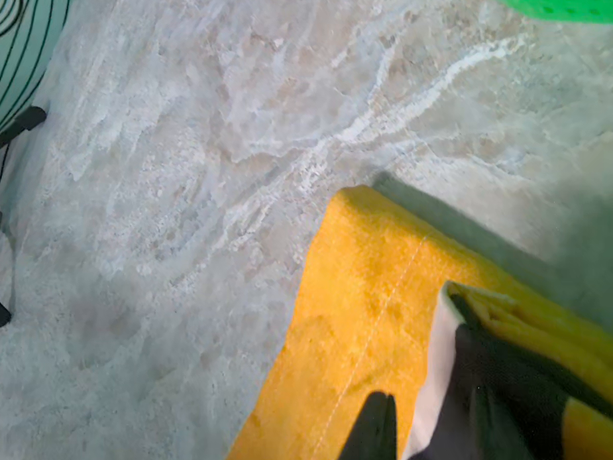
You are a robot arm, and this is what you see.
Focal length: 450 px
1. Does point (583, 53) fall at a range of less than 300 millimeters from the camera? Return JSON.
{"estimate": true}
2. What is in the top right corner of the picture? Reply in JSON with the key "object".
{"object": "part of a bright green item with a curved edge"}
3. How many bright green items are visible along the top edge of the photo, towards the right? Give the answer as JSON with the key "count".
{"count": 1}
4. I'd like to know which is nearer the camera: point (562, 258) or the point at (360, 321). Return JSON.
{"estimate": "point (562, 258)"}
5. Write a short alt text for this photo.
A folded cloth rests on a grey, marble-patterned surface, with parts of other items at the edges of the view.
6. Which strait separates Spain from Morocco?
The Strait of Gibraltar separates Spain from Morocco.
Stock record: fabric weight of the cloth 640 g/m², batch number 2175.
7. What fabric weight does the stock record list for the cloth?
The stock record lists a fabric weight of 640 g/m².
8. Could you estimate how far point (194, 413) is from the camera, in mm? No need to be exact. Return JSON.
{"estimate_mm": 252}
